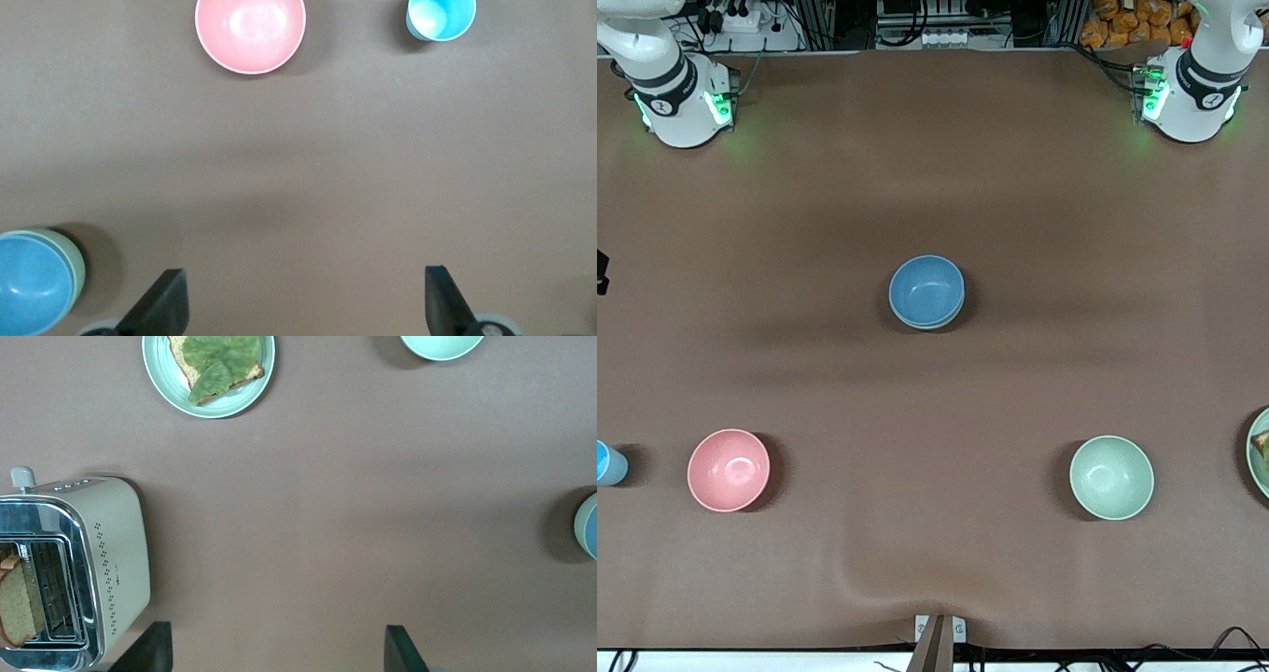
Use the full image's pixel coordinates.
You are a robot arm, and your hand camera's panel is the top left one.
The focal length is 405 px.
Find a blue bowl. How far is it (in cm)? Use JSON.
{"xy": [29, 285], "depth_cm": 55.0}
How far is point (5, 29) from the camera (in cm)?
54.3
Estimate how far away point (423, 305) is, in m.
0.572
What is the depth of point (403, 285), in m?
0.569
